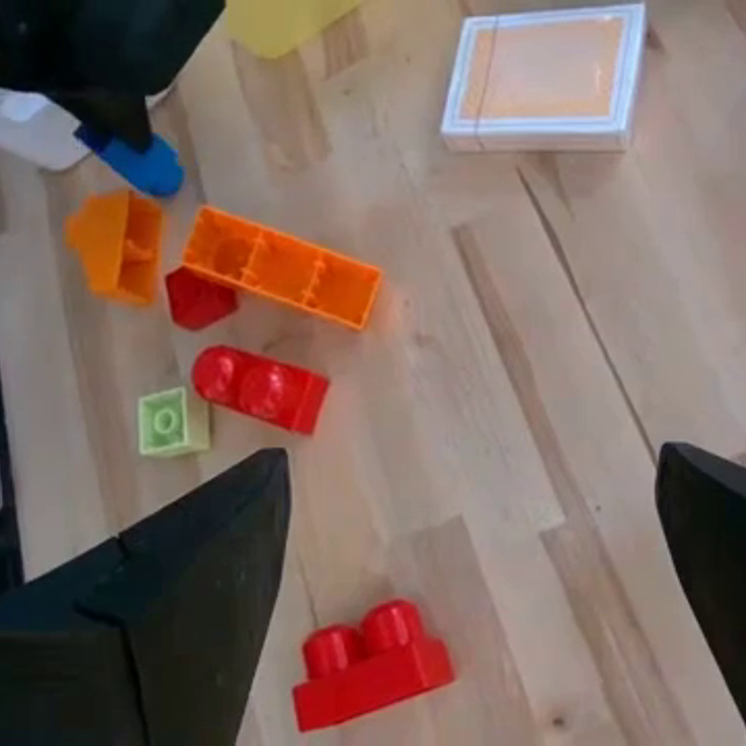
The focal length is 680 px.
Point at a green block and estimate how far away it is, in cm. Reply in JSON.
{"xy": [170, 411], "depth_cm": 36.1}
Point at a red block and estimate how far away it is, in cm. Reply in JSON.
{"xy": [378, 666], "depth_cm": 27.8}
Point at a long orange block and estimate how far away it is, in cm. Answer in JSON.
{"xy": [241, 255], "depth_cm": 34.5}
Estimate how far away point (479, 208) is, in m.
0.342
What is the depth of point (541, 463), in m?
0.303
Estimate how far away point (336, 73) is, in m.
0.397
